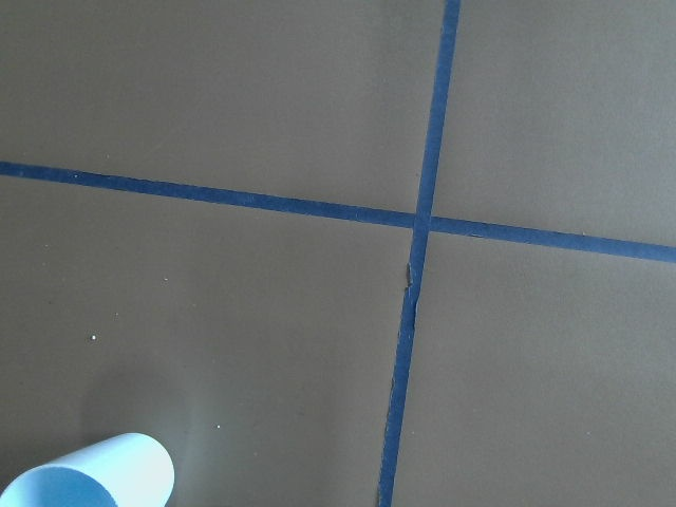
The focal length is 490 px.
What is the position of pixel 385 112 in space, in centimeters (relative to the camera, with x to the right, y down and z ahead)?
(3.1, -9.5, 33.3)

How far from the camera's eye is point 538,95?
1.069 feet

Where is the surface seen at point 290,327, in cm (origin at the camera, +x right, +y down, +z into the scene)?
(-3.3, 5.2, 33.3)

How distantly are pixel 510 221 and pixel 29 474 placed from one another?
0.319m

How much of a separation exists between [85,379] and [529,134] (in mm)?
349

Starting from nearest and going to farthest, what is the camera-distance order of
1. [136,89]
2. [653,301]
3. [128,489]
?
1. [128,489]
2. [653,301]
3. [136,89]

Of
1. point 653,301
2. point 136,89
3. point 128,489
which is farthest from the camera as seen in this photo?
point 136,89

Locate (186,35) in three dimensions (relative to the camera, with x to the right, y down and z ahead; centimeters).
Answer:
(-10.8, -15.3, 34.4)

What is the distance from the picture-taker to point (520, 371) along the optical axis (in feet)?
1.055

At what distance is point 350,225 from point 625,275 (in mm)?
183

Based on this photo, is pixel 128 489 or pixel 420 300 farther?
pixel 420 300

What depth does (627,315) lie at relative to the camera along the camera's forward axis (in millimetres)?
318

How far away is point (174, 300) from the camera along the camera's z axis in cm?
33.9

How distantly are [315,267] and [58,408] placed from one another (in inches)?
8.15

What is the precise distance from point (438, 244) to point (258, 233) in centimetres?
12.3

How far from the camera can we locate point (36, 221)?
0.348 meters

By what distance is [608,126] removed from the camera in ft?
1.057

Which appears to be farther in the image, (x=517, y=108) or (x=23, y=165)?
(x=23, y=165)

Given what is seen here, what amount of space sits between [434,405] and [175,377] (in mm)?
177

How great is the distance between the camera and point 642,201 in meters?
0.319

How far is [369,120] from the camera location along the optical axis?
0.333 metres

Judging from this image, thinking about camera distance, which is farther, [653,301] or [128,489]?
[653,301]

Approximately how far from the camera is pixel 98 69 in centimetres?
34.8
